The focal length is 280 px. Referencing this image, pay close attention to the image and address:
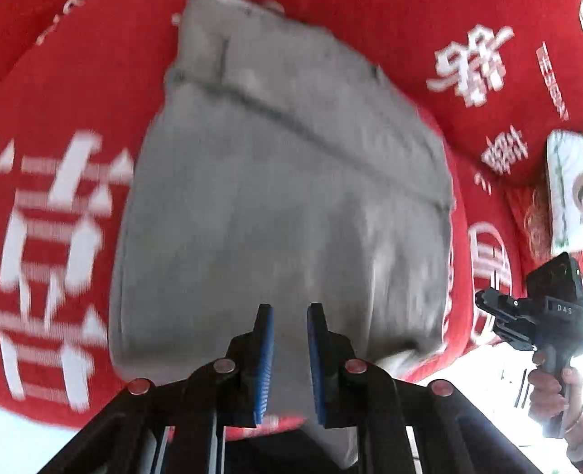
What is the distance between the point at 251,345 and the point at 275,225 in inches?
5.75

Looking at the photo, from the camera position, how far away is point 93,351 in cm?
16.6

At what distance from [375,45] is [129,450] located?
52.1cm

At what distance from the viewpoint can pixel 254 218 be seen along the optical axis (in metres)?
0.226

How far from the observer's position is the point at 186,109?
0.702 feet

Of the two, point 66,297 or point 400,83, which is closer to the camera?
point 66,297

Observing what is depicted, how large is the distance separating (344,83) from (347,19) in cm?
12.4

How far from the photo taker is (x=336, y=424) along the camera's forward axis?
7.1 centimetres

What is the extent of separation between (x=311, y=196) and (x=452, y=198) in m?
0.308

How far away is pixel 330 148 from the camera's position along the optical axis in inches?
11.11

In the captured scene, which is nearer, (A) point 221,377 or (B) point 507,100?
(A) point 221,377

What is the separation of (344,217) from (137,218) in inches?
7.34

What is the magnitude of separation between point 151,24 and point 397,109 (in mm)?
374

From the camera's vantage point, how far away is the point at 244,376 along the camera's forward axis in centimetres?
8.0

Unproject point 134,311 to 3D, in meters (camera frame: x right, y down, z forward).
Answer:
(-0.115, 0.055, 0.177)

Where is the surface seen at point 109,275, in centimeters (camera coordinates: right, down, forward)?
(-14.0, 3.0, 18.1)

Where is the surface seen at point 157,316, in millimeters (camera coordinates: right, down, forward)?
(-98, 59, 182)

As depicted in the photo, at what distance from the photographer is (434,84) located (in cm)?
42.8

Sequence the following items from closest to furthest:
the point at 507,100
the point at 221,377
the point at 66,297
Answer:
1. the point at 221,377
2. the point at 66,297
3. the point at 507,100

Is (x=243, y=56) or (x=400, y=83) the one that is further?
(x=400, y=83)

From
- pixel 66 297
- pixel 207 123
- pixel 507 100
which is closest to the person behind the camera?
pixel 66 297

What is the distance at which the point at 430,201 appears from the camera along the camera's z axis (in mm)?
376

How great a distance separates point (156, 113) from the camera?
223mm
